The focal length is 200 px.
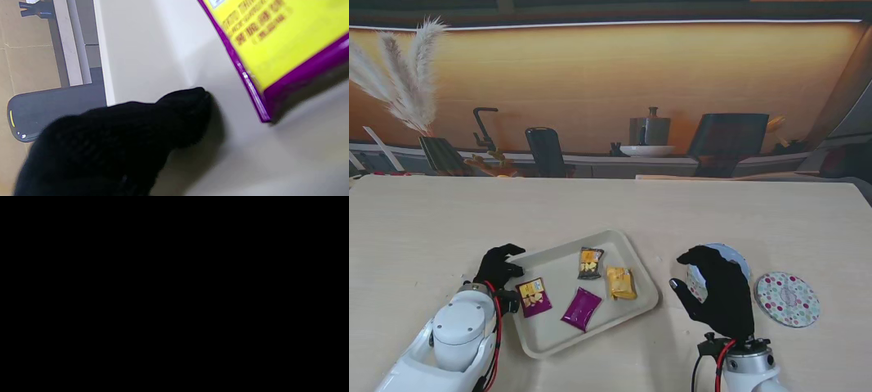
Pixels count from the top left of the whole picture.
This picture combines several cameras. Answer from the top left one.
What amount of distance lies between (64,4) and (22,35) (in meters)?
0.098

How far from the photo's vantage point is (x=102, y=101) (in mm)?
397

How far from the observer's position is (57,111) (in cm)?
35.2

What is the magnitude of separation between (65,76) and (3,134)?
0.142 meters

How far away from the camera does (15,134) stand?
1.038ft

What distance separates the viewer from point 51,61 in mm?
352

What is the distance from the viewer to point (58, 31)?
36.1cm

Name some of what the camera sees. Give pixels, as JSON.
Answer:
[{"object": "purple-yellow packet", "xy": [293, 25]}]

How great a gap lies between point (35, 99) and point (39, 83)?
0.031 metres

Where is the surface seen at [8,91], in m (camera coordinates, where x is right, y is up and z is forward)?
(-0.285, 0.012, 0.315)

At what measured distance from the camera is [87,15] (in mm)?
392

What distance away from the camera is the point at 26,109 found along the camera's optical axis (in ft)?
1.072

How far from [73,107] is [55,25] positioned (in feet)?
0.528

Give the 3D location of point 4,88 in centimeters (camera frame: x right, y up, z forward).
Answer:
(-29.1, 1.7, 31.2)

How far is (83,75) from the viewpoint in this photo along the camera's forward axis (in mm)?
382
